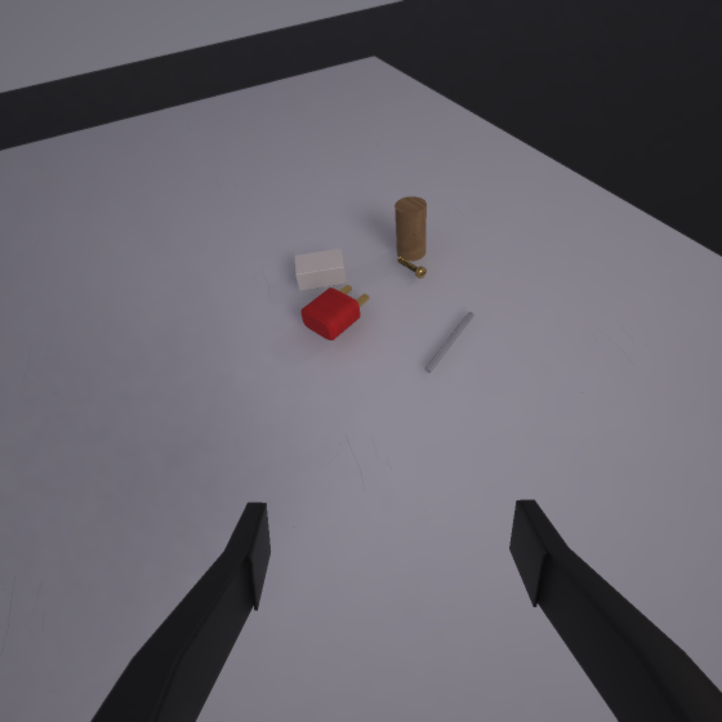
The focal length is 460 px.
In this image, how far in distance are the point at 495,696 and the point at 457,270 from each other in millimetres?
347

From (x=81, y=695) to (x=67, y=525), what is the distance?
10.9 centimetres

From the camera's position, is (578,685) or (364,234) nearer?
(578,685)

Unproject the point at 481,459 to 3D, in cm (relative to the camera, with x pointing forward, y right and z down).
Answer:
(32.4, 8.4, 6.9)

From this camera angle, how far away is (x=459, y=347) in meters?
0.394

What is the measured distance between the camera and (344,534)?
298mm

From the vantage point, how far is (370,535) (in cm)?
29.6

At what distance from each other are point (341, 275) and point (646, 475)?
0.993ft

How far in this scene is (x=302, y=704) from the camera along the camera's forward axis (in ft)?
0.792

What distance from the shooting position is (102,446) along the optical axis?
0.362 metres

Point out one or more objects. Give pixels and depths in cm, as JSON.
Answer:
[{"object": "cylinder", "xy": [410, 227], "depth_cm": 44.9}, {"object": "block", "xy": [320, 270], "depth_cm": 45.0}, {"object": "plug", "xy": [333, 312], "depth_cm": 40.3}, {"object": "bolt", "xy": [410, 266], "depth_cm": 46.1}]

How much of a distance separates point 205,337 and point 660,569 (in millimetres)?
386

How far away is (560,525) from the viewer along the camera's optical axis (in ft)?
0.948

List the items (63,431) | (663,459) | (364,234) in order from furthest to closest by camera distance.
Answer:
(364,234)
(63,431)
(663,459)

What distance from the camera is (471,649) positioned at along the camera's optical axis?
0.821ft

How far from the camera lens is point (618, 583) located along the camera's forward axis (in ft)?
0.868

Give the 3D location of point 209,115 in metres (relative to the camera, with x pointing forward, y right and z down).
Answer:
(0.803, -0.262, -0.425)

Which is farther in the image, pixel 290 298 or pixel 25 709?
pixel 290 298
